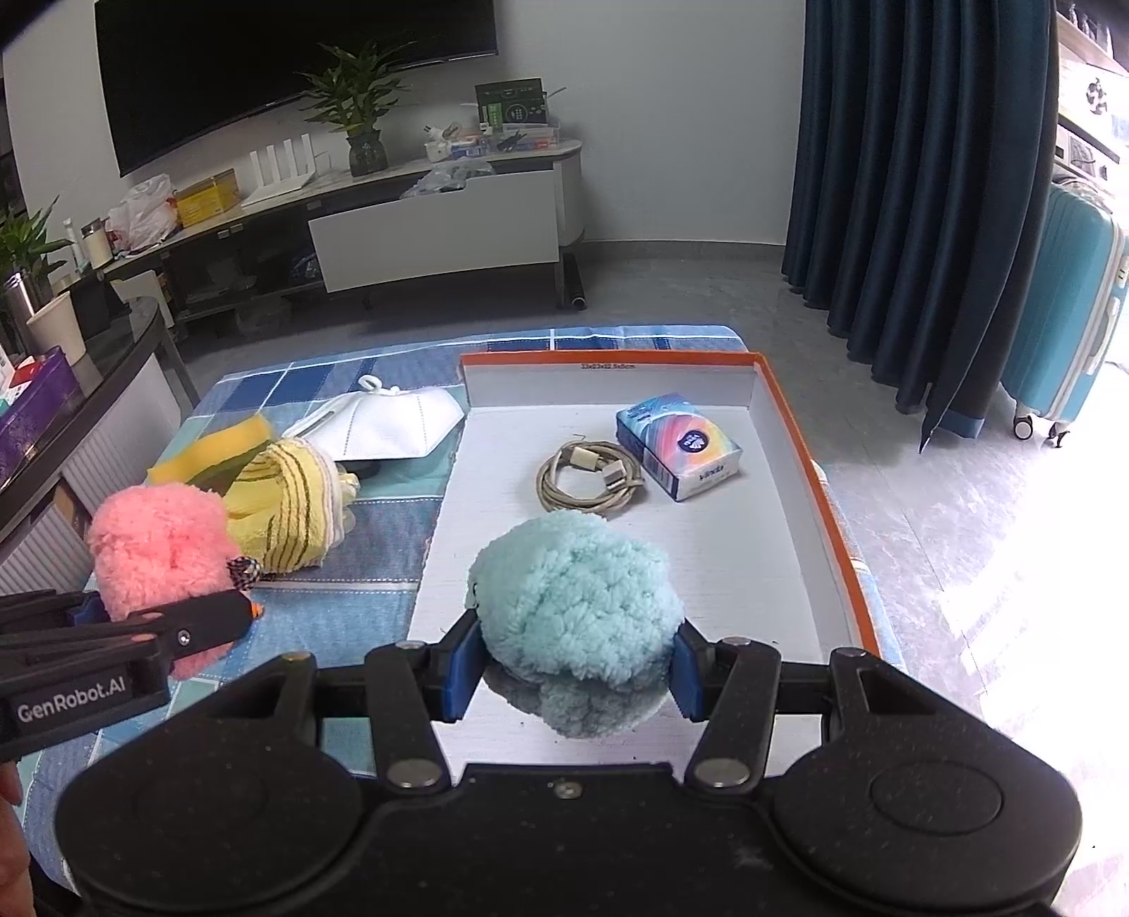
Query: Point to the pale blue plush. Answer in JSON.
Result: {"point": [576, 610]}
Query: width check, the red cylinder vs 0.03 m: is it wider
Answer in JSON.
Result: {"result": null}
